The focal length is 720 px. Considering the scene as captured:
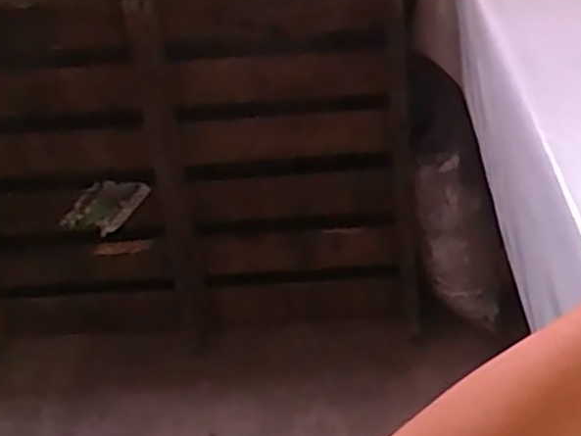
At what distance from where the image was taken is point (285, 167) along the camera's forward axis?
1478mm

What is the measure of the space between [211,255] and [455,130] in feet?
1.88

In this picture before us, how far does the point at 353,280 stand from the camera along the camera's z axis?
1510 mm

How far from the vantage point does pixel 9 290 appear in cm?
156.9

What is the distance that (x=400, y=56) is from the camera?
1.33 metres

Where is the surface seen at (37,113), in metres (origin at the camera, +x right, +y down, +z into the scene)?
(-0.485, -0.203, 1.461)

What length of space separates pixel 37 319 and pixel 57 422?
0.22m

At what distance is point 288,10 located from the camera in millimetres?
1327

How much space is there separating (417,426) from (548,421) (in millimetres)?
58

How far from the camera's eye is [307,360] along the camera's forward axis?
1.51 metres

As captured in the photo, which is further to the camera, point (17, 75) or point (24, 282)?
point (24, 282)

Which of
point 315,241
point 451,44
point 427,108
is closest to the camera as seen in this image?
point 451,44

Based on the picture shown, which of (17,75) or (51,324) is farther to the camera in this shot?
(51,324)

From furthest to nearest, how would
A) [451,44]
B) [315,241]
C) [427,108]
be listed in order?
[315,241]
[427,108]
[451,44]

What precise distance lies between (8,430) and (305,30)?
3.274 feet

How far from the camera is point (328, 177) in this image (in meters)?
1.47

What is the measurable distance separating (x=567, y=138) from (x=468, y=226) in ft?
2.16

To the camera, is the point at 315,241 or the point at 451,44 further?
the point at 315,241

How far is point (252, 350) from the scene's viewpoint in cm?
154.5

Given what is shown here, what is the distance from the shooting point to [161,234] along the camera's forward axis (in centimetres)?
154.3

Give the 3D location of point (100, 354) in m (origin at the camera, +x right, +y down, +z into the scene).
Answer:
(-0.395, 0.286, 1.567)

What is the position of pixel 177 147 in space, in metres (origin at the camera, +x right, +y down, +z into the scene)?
(-0.223, -0.142, 1.485)

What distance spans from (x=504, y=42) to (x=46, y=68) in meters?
0.92
